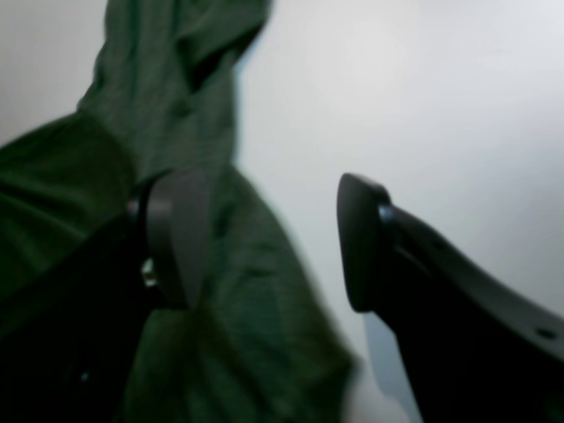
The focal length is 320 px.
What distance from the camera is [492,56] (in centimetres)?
15.7

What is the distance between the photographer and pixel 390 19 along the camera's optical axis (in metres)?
0.174

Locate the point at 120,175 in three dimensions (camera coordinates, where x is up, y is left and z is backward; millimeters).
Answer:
(24, 107, -209)

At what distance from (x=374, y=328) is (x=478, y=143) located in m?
0.101

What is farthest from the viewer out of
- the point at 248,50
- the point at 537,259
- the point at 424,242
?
the point at 248,50

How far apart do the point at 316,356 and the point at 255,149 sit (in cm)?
11.8

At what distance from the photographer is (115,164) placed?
21.6 cm

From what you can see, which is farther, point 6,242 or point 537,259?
point 6,242

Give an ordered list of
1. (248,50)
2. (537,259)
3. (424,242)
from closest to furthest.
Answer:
(424,242), (537,259), (248,50)

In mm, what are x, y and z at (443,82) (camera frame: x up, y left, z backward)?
(64, -80, -162)

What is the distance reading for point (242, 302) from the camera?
167 mm

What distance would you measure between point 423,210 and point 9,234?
27.3 centimetres

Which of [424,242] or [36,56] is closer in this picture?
[424,242]

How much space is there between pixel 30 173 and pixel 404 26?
0.278m

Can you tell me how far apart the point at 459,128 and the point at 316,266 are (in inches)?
3.82

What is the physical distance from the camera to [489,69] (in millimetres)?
157

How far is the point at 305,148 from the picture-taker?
182 mm

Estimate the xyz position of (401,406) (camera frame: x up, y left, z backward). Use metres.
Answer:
(-0.092, -0.056, -0.153)

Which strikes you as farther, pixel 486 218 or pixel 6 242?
pixel 6 242

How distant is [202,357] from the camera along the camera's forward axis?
179 millimetres

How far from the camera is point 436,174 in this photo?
15.9cm

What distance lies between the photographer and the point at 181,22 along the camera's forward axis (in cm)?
20.6

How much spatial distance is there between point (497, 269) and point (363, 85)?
0.111 metres
